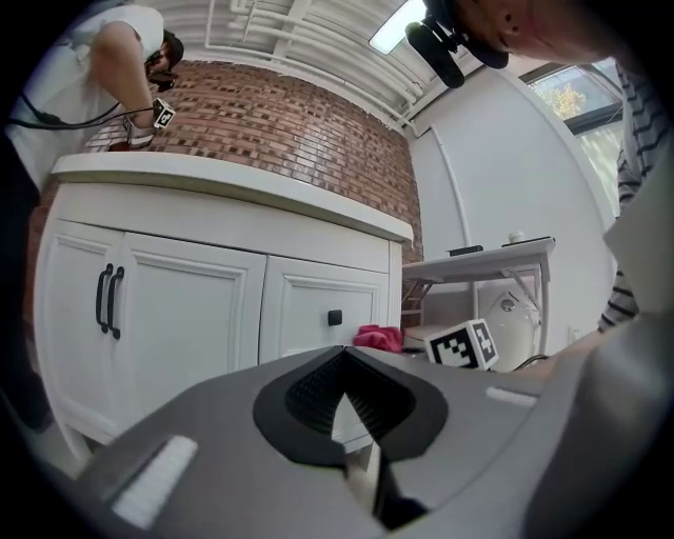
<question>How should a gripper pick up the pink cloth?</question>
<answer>Pinch a raised fold and lift.</answer>
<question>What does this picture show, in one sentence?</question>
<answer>It is a wide-angle view from a gripper facing a white cabinet in a brick-walled room, with two people nearby.</answer>
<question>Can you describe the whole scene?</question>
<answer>A white cabinet with black handles and a pale countertop stands in a room with a brick wall and exposed white pipes on the ceiling. One person leans over the counter on the left, and another person in a striped top is close by on the right. A gray gripper fills the foreground, with a pink cloth, a cube with black-and-white markers and a small table beyond it.</answer>
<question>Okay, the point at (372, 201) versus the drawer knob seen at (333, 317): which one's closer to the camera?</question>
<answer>The drawer knob seen at (333, 317)</answer>
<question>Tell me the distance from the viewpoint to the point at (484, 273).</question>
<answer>60.5 cm</answer>
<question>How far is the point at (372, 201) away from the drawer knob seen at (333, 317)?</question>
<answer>100.9 cm</answer>
